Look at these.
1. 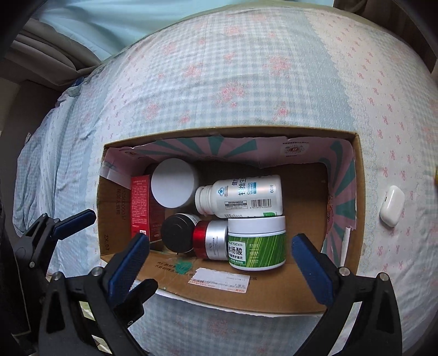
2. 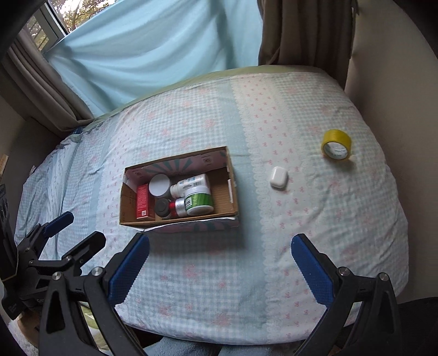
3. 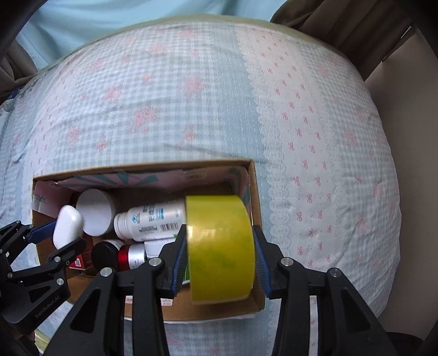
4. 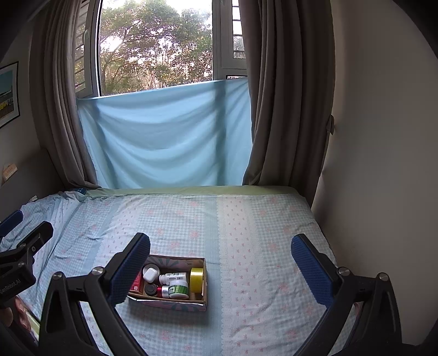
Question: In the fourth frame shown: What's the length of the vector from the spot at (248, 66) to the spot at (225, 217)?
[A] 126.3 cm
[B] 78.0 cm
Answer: B

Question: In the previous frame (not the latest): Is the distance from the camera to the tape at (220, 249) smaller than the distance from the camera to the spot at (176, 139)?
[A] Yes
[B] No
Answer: A

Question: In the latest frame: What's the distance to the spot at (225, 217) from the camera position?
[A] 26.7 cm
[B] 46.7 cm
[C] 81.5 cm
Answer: C

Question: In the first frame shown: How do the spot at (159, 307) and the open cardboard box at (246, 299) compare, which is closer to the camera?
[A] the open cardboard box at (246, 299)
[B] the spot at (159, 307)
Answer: A

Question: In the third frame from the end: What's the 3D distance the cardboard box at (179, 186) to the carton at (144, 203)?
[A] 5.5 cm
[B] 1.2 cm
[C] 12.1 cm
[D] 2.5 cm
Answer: C

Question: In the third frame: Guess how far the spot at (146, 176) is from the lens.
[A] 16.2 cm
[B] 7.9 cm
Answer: A

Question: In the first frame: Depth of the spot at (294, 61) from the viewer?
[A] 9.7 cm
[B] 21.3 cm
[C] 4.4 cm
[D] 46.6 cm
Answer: B

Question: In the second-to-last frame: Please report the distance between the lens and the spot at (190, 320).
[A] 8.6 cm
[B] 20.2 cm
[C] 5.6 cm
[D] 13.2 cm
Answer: D

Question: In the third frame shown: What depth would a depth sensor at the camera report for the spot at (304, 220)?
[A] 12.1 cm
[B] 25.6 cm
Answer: B

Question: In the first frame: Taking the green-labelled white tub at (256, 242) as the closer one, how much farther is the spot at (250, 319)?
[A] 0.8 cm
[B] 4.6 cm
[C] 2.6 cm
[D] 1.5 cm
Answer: B

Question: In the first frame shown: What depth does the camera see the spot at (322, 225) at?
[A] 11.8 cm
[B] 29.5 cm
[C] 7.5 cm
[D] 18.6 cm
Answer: D

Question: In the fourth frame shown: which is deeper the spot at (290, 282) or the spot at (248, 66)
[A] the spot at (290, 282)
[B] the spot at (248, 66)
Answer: B

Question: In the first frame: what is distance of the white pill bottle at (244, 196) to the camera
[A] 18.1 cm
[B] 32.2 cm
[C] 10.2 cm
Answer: A

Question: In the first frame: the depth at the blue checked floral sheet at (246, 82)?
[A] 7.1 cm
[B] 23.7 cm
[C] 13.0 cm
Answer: B

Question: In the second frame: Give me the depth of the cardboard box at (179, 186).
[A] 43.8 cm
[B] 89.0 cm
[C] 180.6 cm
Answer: A

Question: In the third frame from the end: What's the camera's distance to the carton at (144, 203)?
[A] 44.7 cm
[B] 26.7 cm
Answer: A

